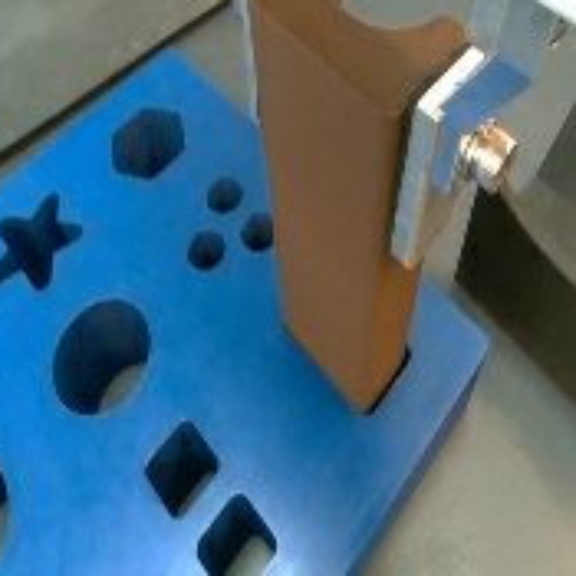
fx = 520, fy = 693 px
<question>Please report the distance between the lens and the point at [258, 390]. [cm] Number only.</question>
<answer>21.7</answer>
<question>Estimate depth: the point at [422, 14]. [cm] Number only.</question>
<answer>38.7</answer>
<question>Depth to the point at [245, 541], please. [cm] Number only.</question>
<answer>23.4</answer>
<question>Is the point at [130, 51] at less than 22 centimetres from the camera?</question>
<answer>nope</answer>
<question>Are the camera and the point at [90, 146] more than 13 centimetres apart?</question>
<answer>yep</answer>
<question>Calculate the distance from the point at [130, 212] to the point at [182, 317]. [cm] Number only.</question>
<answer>5.8</answer>
